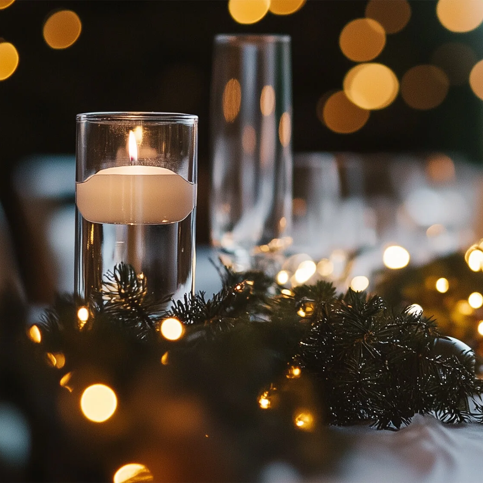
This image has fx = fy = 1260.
Depth estimate for the surface at (x=116, y=366), please.
(A) 137.5 cm
(B) 33.9 cm
(C) 68.2 cm
Answer: C
Depth estimate for the cylindrical glass vase at (x=252, y=151), please.
(A) 93.9 cm
(B) 155.6 cm
Answer: A
Depth estimate for the floating candle at (x=135, y=196), please.
(A) 214.0 cm
(B) 126.6 cm
(C) 44.3 cm
(D) 74.8 cm
Answer: D
Depth estimate for the surface at (x=334, y=247), please.
(A) 821.0 cm
(B) 414.5 cm
(C) 105.7 cm
(D) 209.3 cm
Answer: C
Depth estimate for the surface at (x=416, y=393), please.
(A) 75.1 cm
(B) 34.8 cm
(C) 162.2 cm
Answer: A
Depth estimate for the surface at (x=130, y=231), please.
(A) 74.9 cm
(B) 158.5 cm
Answer: A
